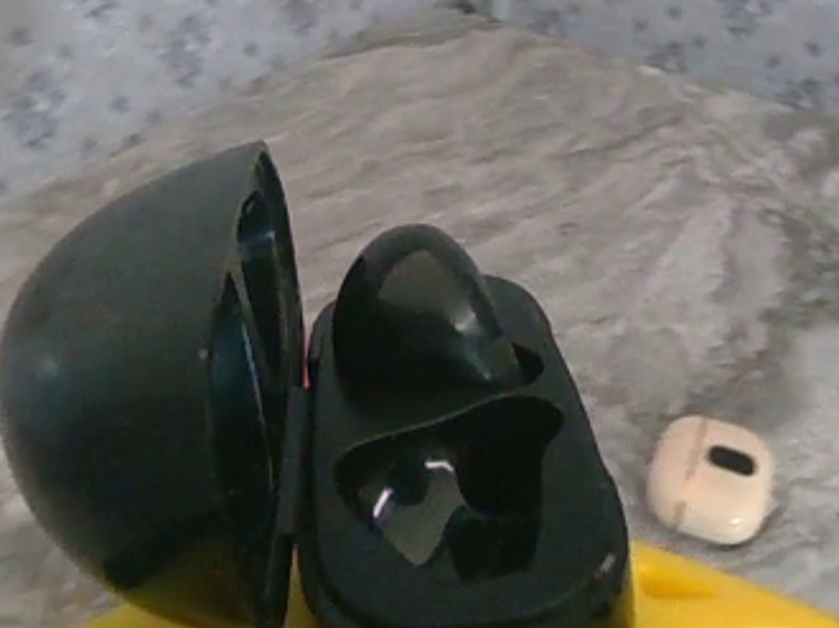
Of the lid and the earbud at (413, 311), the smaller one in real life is the earbud.
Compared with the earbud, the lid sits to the left in the photo.
